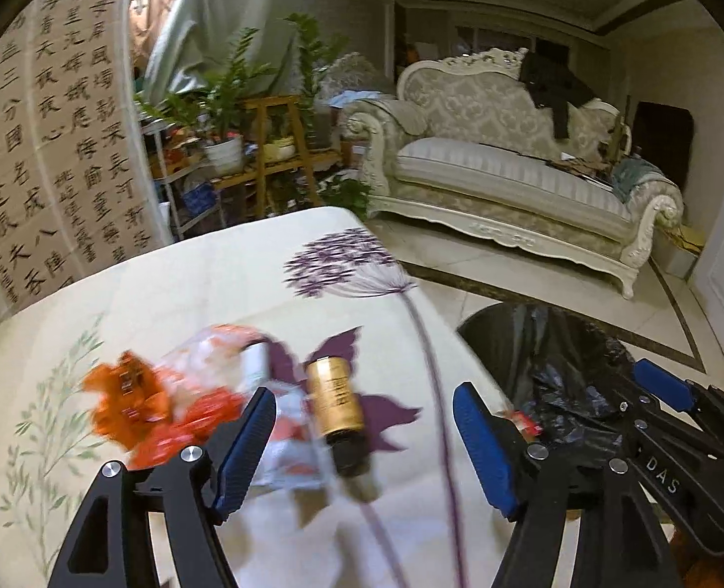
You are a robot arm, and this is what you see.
The estimated depth of the spot at pixel (206, 78) from the camera is 85.9 cm.
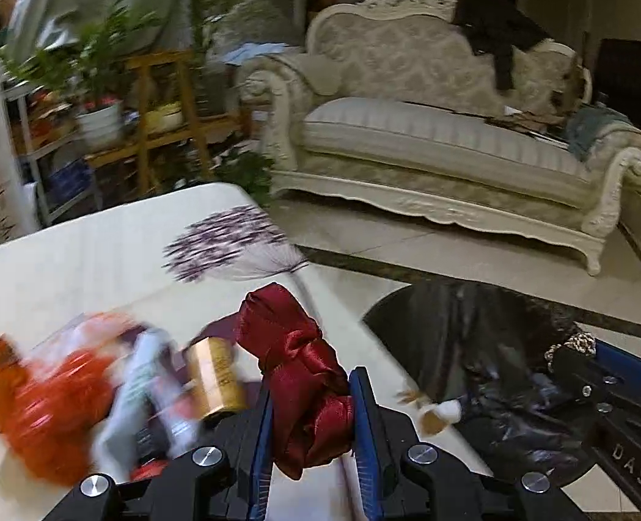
The estimated depth of the spot at pixel (457, 366) from the camera is 39.1 cm.
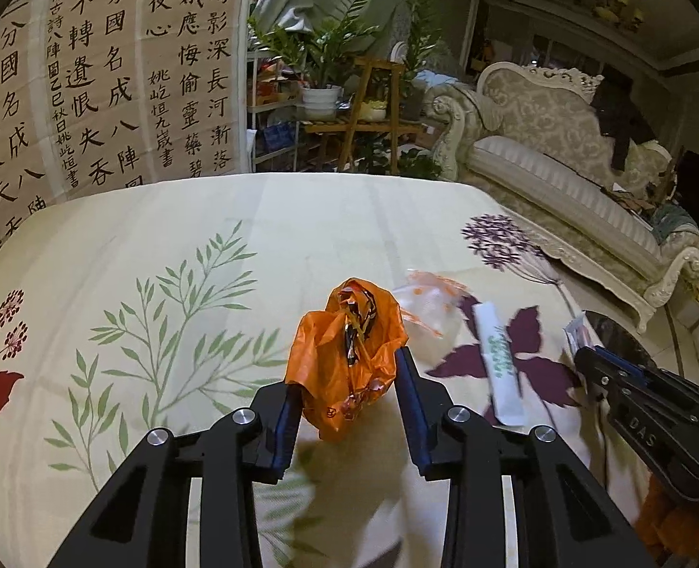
The estimated depth of the spot at pixel (194, 510) from the camera is 9.2 cm.
